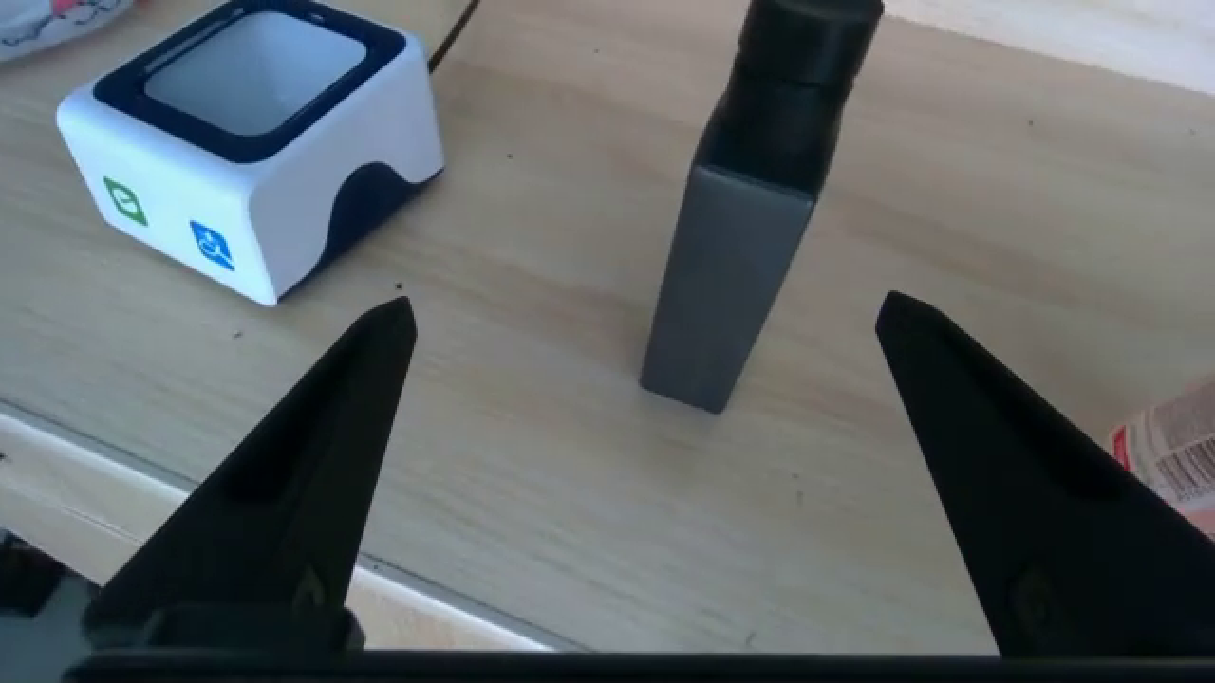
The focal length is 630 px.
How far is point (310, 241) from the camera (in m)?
0.23
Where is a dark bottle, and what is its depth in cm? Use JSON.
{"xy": [731, 285], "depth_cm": 16.9}
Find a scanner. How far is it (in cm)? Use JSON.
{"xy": [247, 150], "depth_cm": 20.5}
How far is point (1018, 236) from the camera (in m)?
0.31
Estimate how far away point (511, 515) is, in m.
0.20
